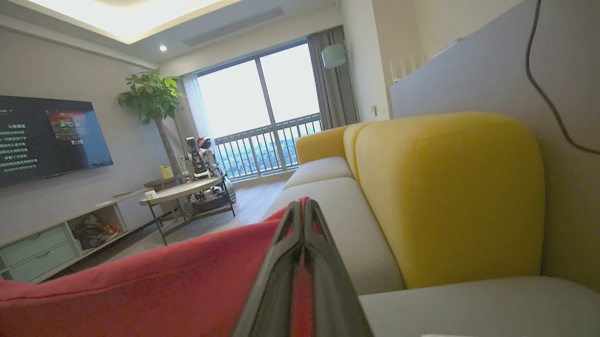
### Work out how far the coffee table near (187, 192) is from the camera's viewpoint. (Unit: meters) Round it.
2.10

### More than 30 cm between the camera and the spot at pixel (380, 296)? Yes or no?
yes

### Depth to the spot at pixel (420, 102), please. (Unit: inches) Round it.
45

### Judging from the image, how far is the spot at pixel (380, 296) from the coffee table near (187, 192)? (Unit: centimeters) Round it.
203

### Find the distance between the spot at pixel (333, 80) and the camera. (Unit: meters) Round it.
3.54

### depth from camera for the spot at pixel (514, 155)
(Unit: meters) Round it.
0.45

